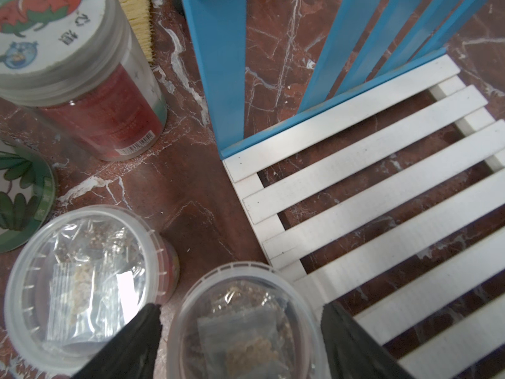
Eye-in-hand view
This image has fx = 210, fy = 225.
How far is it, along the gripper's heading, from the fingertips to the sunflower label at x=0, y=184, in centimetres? Estimated 5.9 cm.
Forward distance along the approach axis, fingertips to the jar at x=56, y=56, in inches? Close to 2.3 in.
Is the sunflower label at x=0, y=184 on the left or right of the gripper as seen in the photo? My answer: left.
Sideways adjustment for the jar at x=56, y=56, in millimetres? 91 mm left.
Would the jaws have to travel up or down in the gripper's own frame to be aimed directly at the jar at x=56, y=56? Move up.
